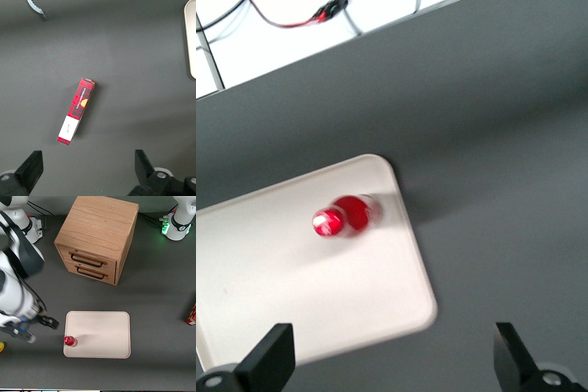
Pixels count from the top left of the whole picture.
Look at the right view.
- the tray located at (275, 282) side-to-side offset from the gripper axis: left by 19.6 centimetres
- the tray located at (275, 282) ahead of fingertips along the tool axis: 34.2 centimetres
